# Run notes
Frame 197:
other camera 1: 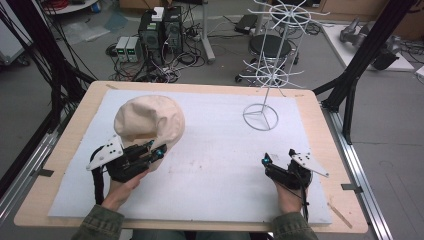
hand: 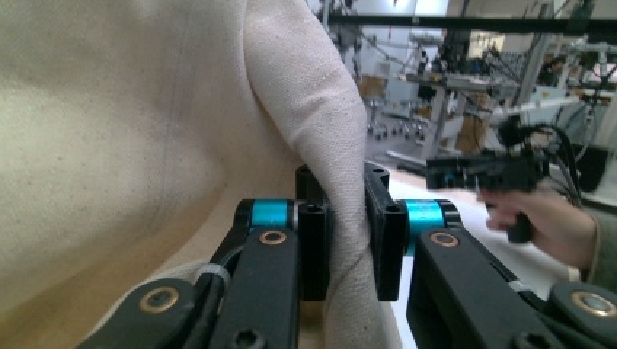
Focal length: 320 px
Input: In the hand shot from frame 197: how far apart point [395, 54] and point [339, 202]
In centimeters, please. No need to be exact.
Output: 485
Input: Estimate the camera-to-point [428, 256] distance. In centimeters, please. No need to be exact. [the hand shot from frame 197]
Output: 7
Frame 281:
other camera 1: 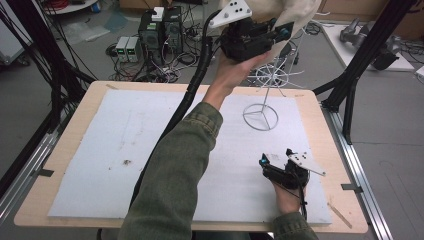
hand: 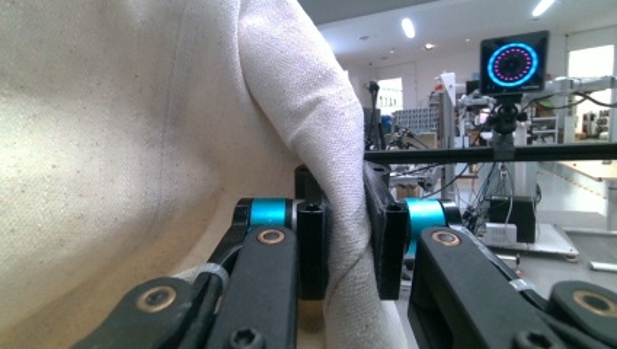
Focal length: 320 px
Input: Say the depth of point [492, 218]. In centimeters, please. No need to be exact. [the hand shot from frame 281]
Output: 253
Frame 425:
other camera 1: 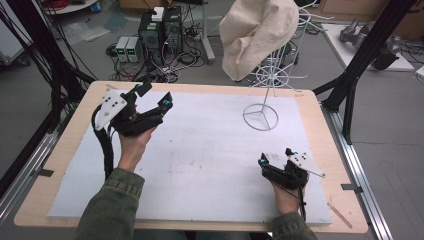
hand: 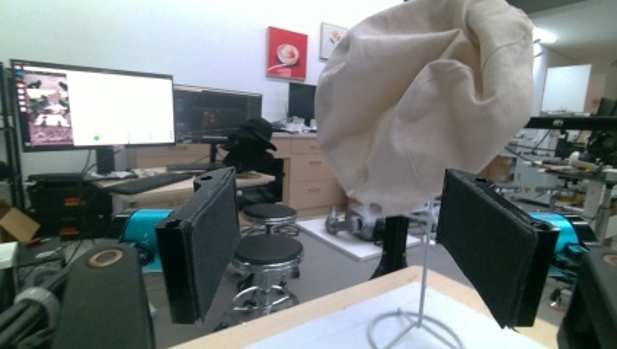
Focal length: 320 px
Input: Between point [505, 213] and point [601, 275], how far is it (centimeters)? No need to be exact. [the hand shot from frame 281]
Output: 66
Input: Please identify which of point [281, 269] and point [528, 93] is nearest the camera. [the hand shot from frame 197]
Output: point [281, 269]
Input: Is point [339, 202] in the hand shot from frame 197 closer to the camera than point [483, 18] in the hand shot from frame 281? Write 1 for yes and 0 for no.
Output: 1
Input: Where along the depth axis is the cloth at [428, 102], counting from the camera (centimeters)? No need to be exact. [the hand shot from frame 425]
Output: 26
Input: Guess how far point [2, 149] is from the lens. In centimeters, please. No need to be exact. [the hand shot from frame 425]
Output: 235
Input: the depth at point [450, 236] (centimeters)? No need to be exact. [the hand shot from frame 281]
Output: 7
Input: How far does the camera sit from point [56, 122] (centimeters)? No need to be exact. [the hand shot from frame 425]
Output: 136
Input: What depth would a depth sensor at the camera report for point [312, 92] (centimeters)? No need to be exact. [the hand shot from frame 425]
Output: 371
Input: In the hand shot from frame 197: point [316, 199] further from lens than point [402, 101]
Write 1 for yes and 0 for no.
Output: 0
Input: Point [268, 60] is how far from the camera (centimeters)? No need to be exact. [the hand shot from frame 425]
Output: 351
